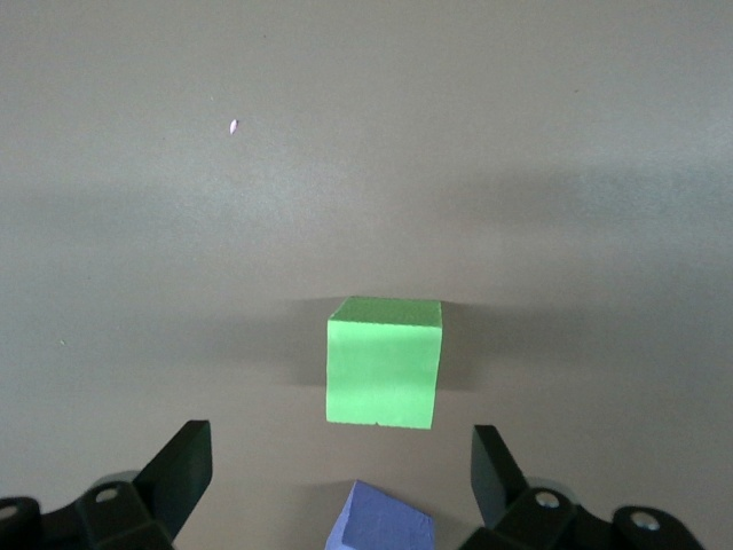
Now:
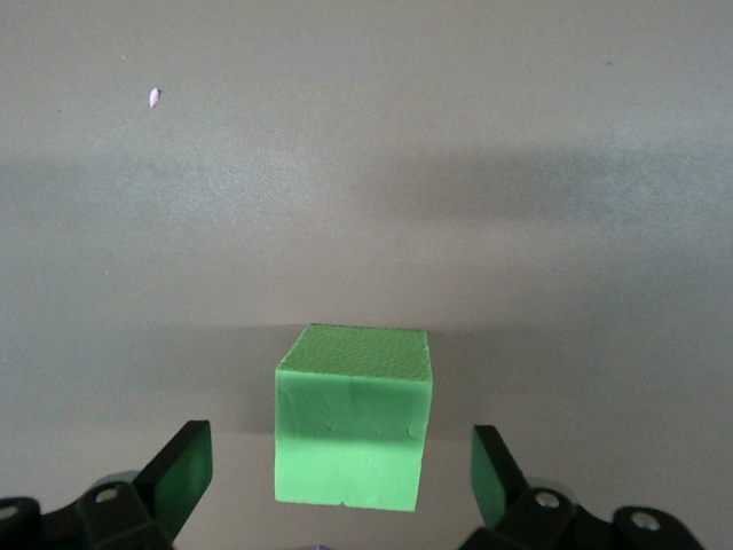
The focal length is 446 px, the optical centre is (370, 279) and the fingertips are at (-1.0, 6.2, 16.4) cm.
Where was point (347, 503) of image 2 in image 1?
[380, 423]
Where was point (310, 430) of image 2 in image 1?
[353, 365]
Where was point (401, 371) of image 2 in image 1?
[419, 322]
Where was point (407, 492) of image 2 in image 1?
[424, 414]
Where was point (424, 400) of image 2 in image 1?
[435, 343]
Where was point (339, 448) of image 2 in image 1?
[373, 379]
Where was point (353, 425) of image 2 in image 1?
[383, 362]
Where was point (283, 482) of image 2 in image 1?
[332, 407]
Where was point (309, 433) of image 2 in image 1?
[352, 368]
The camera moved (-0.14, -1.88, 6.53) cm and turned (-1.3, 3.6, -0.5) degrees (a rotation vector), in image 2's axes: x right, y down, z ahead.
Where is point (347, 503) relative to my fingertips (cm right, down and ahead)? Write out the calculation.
Same point in image 1: (380, 423)
Lens distortion: small
With the camera's turn undone = (380, 423) rotated by (1.3, -3.6, 0.5) degrees = (351, 412)
Disparity in y = 412 - 503 = -91 px
Pixels from centre = 412 - 279 = 133 px
Depth = (focal length · move down - pixels from centre · move ahead) / disparity = (446 · (-1.88) - 133 · 6.53) / (-91) = (-838.48 - 868.49) / (-91) = -1706.97 / (-91) = 18.8 cm
Right of the camera = (x - centre x) · depth / focal length = (347 - 370) · 18.8 / 446 = -1.0 cm
Down from the camera = (y - centre y) · depth / focal length = (503 - 279) · 18.8 / 446 = 9.4 cm
From the fingertips = (right, down, depth) - fingertips = (-1.0, 9.4, 18.8) - (-1.0, 6.2, 16.4) = (0.0, 3.2, 2.4) cm
Between the fingers? no
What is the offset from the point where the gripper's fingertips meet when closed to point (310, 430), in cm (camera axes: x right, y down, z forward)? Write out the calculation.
Same point in image 1: (353, 365)
Lens distortion: small
With the camera's turn undone = (353, 365) rotated by (1.3, -3.6, 0.5) degrees = (324, 355)
Disparity in y = 355 - 430 = -75 px
Pixels from centre = 355 - 279 = 76 px
Depth = (focal length · move down - pixels from centre · move ahead) / disparity = (446 · (-1.88) - 76 · 6.53) / (-75) = (-838.48 - 496.28) / (-75) = -1334.76 / (-75) = 17.8 cm
Right of the camera = (x - centre x) · depth / focal length = (310 - 370) · 17.8 / 446 = -2.4 cm
Down from the camera = (y - centre y) · depth / focal length = (430 - 279) · 17.8 / 446 = 6.0 cm
From the fingertips = (right, down, depth) - fingertips = (-2.4, 6.0, 17.8) - (-1.0, 6.2, 16.4) = (-1.4, -0.2, 1.4) cm
Between the fingers? maybe
